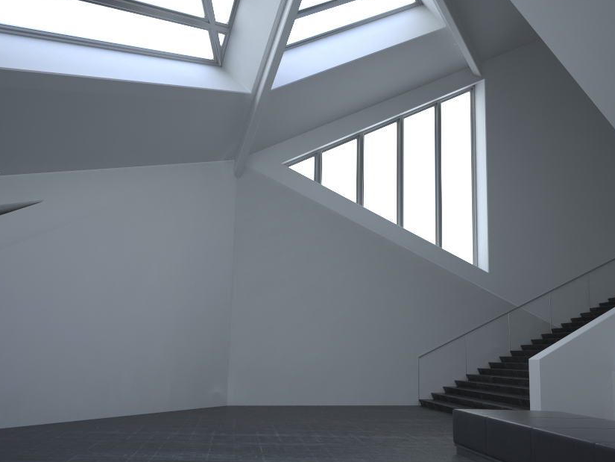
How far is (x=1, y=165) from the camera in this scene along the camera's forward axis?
33.8 ft

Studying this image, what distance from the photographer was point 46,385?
10651 mm

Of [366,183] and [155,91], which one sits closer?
[155,91]

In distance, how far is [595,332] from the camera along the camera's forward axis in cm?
1181

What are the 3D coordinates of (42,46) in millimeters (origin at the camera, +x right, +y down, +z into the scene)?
(-4153, -2879, 10339)

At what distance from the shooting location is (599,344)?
11.8 meters

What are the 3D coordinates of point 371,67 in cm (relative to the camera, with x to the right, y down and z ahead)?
(162, -414, 1697)

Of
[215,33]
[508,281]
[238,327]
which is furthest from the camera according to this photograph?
[508,281]

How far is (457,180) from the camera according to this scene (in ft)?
65.3

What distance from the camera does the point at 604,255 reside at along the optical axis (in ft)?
68.3

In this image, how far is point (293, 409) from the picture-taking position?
15.0 metres

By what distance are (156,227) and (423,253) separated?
26.0ft

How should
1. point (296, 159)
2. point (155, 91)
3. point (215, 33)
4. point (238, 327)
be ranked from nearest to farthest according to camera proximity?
point (155, 91)
point (215, 33)
point (238, 327)
point (296, 159)

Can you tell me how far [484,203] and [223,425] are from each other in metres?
11.4

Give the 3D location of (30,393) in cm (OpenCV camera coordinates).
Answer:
(-441, 259, 1034)

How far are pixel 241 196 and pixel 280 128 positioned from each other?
6.49 feet

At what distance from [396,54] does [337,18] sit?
1842 millimetres

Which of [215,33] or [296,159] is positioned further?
[296,159]

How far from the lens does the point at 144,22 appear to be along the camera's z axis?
12.3 meters

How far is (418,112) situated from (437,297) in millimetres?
5521

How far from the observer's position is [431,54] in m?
18.1

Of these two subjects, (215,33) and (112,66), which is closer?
(112,66)

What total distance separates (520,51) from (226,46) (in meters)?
10.5
